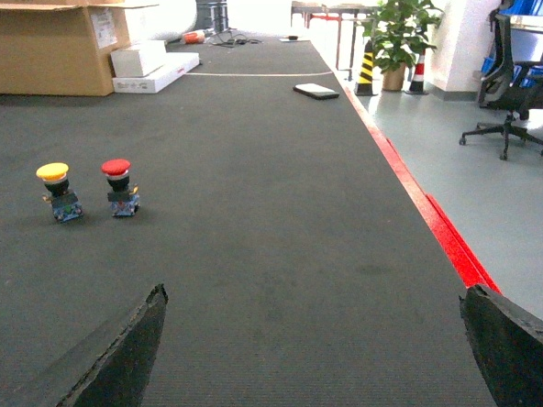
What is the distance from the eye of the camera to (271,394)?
0.301 meters

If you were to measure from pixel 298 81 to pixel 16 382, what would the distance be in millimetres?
1225

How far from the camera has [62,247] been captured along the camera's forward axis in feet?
1.556

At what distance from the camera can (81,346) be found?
7.5cm

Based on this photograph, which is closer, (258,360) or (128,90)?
(258,360)

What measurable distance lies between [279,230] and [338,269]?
109 mm

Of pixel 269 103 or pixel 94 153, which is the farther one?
pixel 269 103

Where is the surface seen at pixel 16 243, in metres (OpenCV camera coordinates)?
(-0.332, 0.052, 0.481)

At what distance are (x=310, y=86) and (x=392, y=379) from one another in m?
1.047

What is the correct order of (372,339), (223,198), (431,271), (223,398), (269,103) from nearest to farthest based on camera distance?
1. (223,398)
2. (372,339)
3. (431,271)
4. (223,198)
5. (269,103)

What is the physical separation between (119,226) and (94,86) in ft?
2.613

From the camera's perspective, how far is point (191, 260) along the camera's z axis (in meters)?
0.449

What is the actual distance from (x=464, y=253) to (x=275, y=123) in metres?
0.584

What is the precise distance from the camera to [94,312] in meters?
0.378

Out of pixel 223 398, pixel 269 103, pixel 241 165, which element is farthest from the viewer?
pixel 269 103

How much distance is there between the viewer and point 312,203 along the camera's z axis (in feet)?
1.901

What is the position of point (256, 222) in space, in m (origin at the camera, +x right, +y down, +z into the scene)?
(-0.022, 0.027, 0.527)

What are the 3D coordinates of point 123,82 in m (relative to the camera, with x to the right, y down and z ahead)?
(-0.463, -0.380, 1.166)

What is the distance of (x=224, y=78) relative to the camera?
1.391 m

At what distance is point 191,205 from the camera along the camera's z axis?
56.6 centimetres

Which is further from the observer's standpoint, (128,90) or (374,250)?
(128,90)

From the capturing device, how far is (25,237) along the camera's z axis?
491 millimetres

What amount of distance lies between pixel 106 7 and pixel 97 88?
228 millimetres
